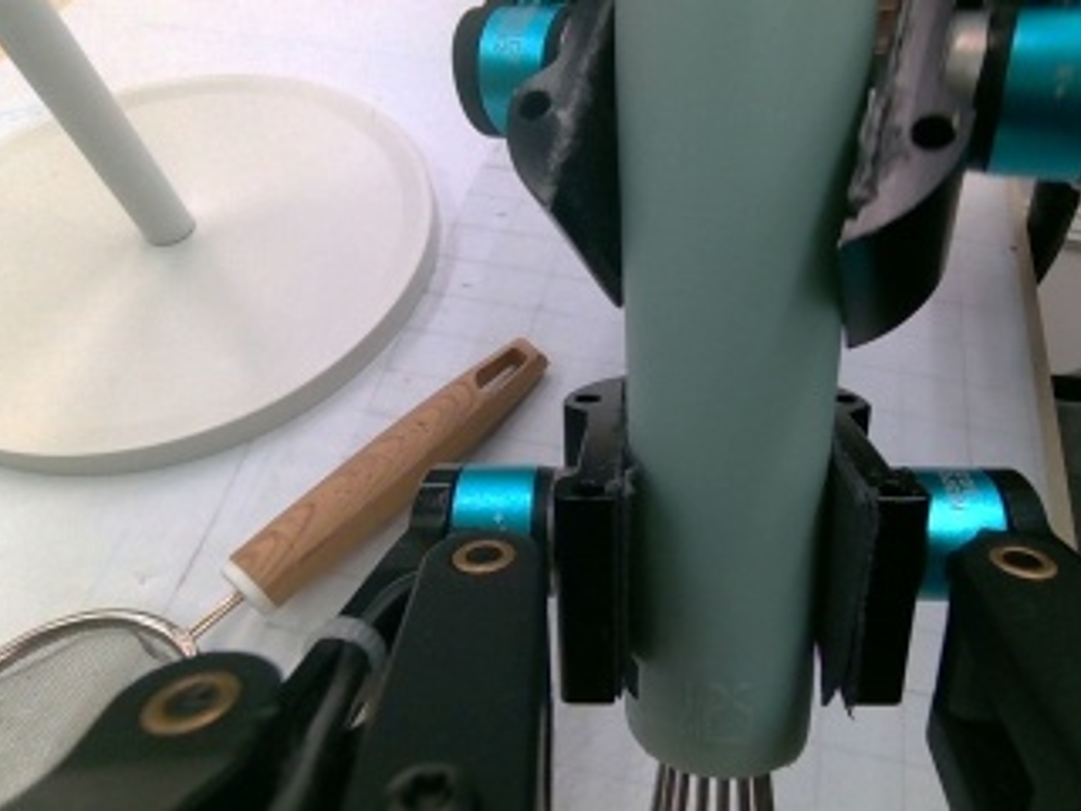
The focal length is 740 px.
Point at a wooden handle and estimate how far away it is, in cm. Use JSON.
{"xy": [366, 491], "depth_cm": 22.3}
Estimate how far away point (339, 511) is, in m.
0.22
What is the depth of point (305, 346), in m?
0.27
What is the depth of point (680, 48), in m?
0.06
